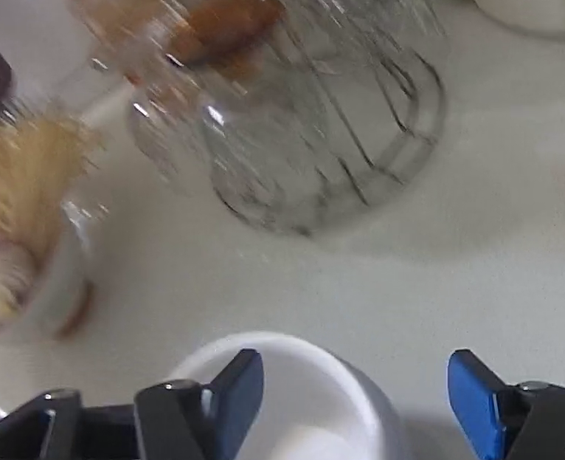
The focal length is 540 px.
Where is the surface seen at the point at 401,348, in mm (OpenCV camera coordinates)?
(58, 59, 261)

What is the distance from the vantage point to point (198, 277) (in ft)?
1.15

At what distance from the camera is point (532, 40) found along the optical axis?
33.3 centimetres

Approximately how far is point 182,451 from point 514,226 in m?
0.24

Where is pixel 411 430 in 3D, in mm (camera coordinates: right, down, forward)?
(58, 93, 236)

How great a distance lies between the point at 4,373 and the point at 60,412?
1.227ft

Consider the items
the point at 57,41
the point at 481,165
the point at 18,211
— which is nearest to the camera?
the point at 481,165

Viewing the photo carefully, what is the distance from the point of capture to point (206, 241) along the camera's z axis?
36.6cm

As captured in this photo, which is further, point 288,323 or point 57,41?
point 57,41

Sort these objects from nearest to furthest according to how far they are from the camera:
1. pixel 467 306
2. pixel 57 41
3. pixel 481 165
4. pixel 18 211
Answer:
pixel 467 306 → pixel 481 165 → pixel 18 211 → pixel 57 41

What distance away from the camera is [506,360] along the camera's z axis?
23.2 centimetres

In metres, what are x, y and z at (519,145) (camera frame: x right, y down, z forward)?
(0.137, -0.049, 0.293)

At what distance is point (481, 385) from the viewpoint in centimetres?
9.8

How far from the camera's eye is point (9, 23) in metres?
0.47

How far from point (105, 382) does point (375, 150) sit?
0.23 meters

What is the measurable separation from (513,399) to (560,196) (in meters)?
0.21

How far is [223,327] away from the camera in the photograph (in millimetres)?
320

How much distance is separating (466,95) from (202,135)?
17.1cm

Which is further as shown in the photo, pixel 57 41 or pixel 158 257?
pixel 57 41

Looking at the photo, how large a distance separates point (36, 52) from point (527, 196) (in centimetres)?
47.6

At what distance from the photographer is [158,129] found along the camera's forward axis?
0.32 meters

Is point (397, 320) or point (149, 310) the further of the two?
point (149, 310)

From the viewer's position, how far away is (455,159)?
309 mm
